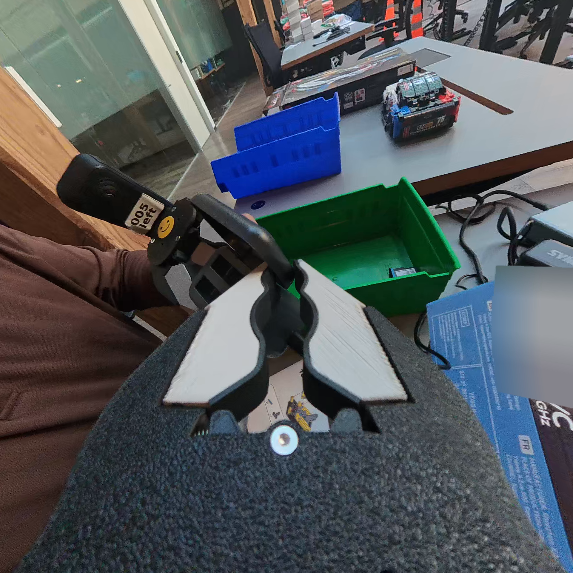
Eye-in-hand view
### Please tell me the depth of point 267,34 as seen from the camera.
2.47 meters.

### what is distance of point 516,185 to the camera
1.31 meters.

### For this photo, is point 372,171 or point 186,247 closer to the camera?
Point 186,247.

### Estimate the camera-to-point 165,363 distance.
0.07 meters.

